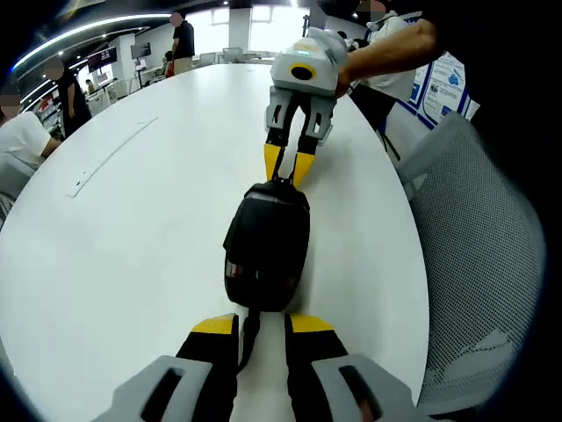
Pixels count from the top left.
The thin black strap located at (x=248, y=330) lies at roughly 13.0 centimetres from the camera.
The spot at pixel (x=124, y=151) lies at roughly 28.4 centimetres from the camera.
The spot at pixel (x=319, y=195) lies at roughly 23.5 centimetres from the camera.
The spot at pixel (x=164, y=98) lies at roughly 49.7 centimetres from the camera.
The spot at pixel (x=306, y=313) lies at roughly 15.2 centimetres from the camera.
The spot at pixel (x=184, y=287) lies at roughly 15.6 centimetres from the camera.
